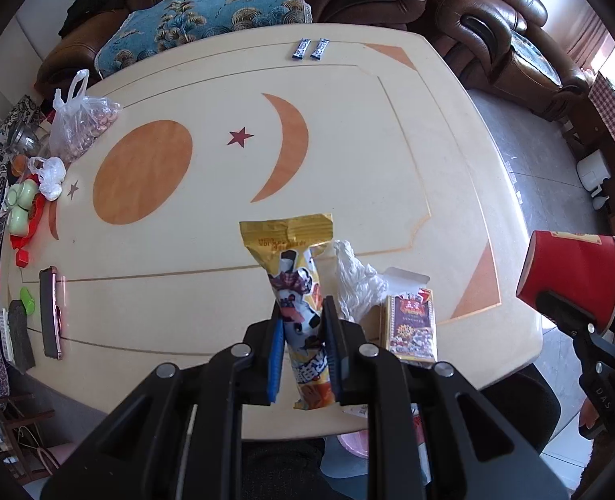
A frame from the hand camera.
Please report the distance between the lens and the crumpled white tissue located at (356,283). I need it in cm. ~24.7 centimetres.
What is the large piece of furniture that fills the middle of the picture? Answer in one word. Table
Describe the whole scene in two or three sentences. A black gripper holds a shiny gold package with colorful printing above a cream surface decorated with an orange oval, a crescent and a star. Plastic bags, a phone and other small items sit along the left edge, and a printed box stands near a crumpled white bag to the right of the package. Brown leather seats are at the top, and another black gripper holds a red object on the right.
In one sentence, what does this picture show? A robotic gripper is holding a colorful gold package over a cream table with scattered household items, while a second gripper holds a red object at the right.
